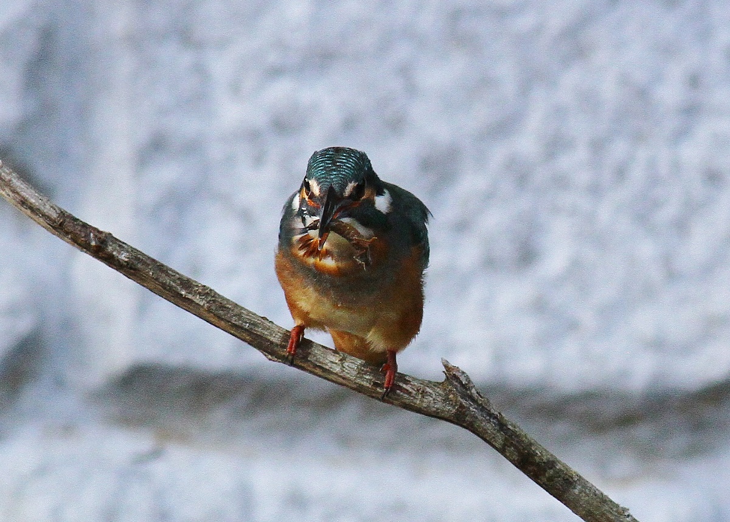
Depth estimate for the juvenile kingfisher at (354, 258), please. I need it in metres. 0.414 m
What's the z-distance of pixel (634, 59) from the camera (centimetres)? 48.8 cm
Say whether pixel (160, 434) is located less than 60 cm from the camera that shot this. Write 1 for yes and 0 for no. 1
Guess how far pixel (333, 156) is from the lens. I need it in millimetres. 382 mm
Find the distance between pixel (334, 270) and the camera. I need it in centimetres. 41.8 cm
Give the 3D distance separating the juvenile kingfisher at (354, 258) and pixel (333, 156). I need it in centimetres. 4.5 cm
